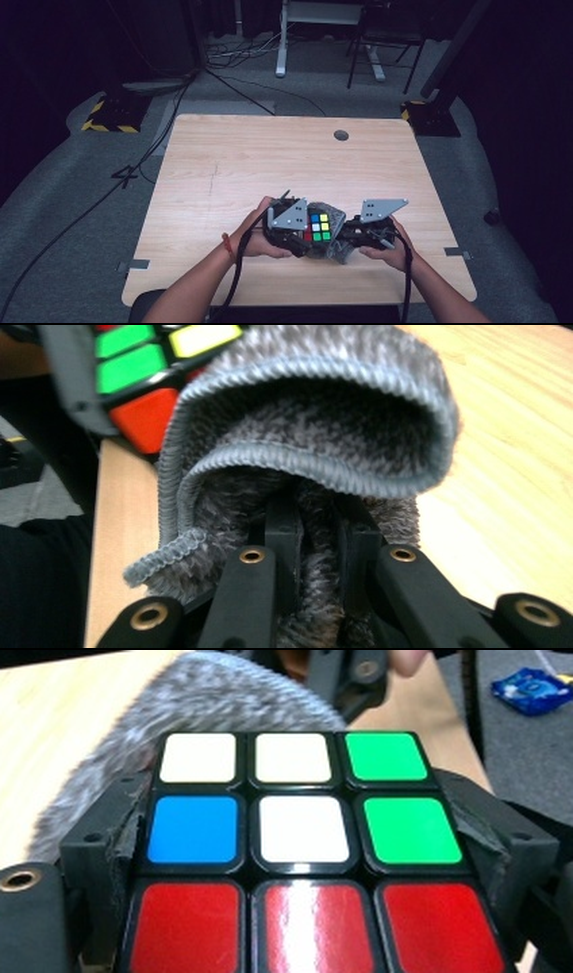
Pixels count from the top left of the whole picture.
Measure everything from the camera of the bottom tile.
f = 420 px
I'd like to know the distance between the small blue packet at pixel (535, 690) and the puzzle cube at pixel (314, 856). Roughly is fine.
approximately 1.50 m
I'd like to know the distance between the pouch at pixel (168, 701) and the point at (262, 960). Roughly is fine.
approximately 0.08 m
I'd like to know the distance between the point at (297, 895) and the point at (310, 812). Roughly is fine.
approximately 0.02 m
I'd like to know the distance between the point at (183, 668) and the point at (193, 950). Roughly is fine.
approximately 0.09 m
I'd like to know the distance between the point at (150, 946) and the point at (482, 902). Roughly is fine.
approximately 0.06 m
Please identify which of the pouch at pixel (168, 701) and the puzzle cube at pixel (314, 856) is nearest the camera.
the puzzle cube
